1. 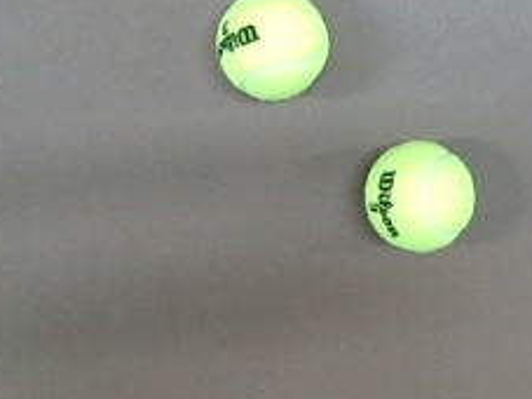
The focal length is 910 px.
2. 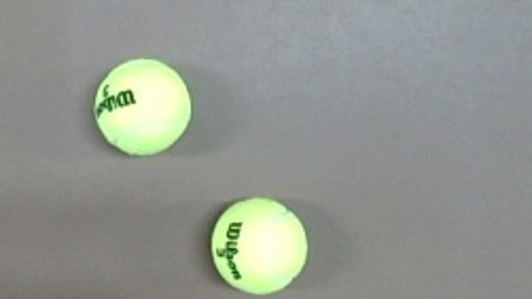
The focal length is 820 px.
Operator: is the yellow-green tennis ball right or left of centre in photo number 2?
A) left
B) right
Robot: A
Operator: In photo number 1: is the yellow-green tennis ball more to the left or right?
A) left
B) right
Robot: B
